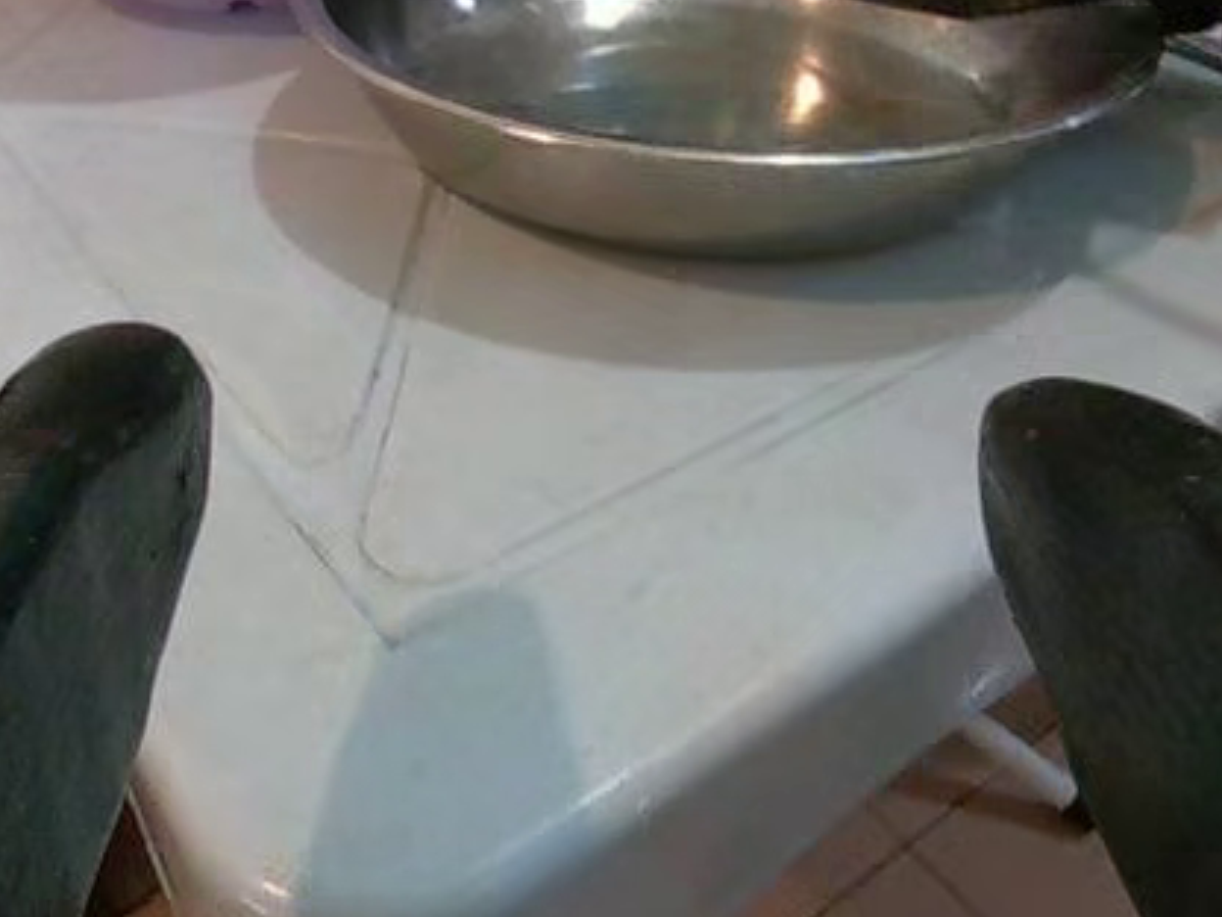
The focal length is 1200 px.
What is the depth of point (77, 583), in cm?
7.1
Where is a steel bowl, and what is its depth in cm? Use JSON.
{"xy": [606, 48], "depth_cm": 27.0}
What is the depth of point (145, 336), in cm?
9.6
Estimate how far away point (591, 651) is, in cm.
13.7
